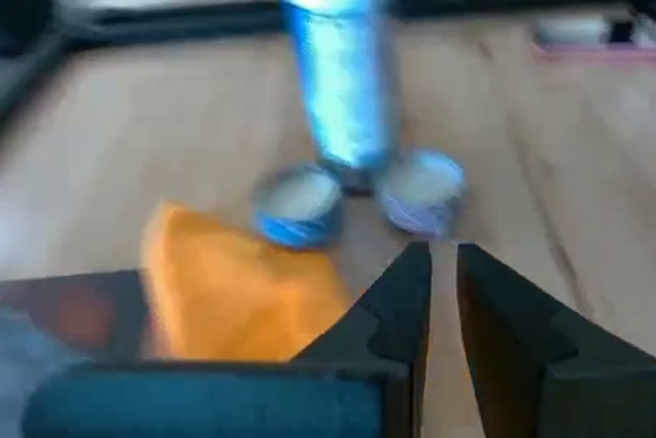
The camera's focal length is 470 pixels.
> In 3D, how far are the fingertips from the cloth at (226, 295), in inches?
8.6 inches
